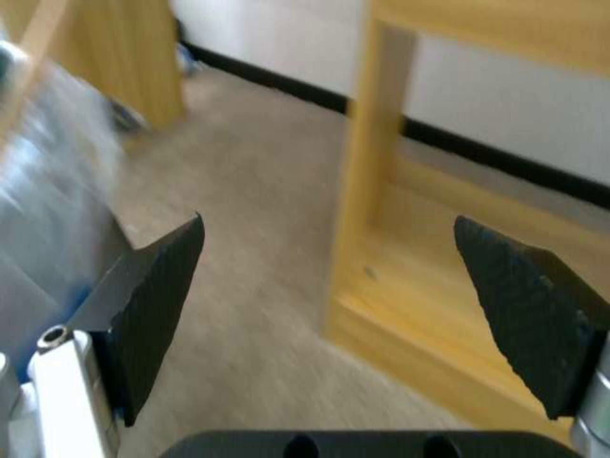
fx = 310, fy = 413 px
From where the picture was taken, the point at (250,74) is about 117.6cm away.
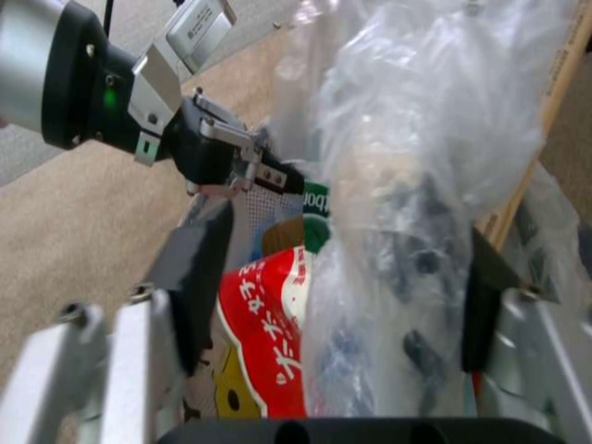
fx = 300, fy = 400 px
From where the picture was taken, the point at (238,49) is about 107.3cm away.
